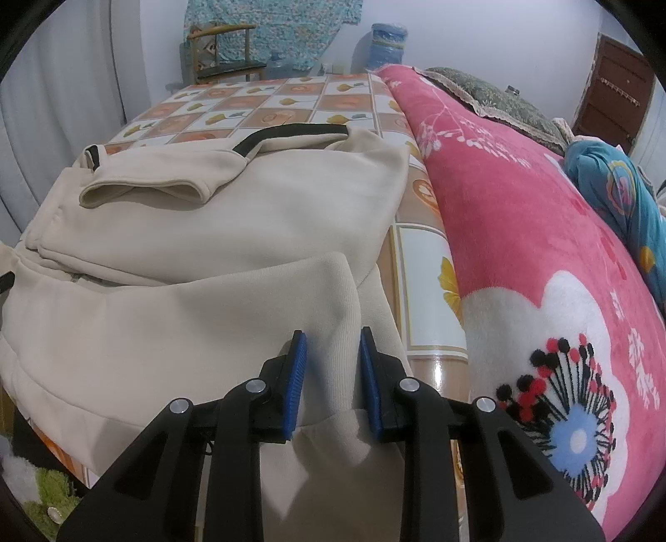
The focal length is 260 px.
(1) Estimate how far from the lens point (336, 457) is. Measure in millimeters. A rough figure will do. Just the number.
Solution: 82
(2) Estimate the camera's range to the pink flowered blanket @ (520, 250). Measure in millimeters. A rough figure will do. Just the number.
Solution: 149
(3) dist the pink flowered blanket @ (520, 250) to point (264, 118) (millimeters)? A rough figure will do. Just the number.
Solution: 369
(4) Do you think point (478, 292) or point (156, 144) is closer to the camera?
Solution: point (478, 292)
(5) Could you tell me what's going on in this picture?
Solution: A black two-fingered gripper with blue pads is at a cream-colored garment lying on a table with a tile-patterned cover, next to a bed-like surface with a pink floral blanket.
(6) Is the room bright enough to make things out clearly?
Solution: Yes, the room is evenly and fairly brightly lit, so the main objects are clear.
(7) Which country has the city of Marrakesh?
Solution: Morocco
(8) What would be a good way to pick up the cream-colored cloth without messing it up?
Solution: Pinch a fold gently and lift slowly so the fabric doesn't bunch up or drag.
